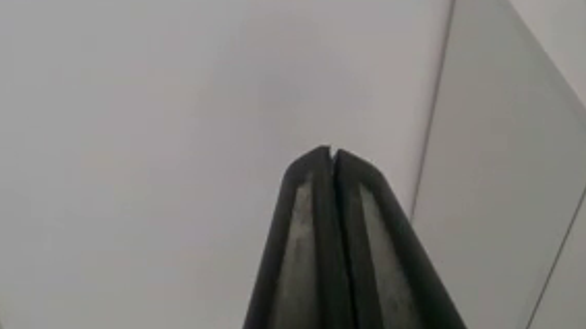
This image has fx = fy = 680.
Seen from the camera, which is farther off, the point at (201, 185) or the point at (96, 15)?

point at (201, 185)

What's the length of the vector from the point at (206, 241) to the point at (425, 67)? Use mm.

312

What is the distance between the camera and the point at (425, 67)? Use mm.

651

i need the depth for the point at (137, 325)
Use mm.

865

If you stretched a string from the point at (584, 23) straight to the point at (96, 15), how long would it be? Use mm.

386

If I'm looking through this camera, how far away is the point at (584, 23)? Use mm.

455

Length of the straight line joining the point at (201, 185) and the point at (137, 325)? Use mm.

256

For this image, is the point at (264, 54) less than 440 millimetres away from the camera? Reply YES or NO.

NO

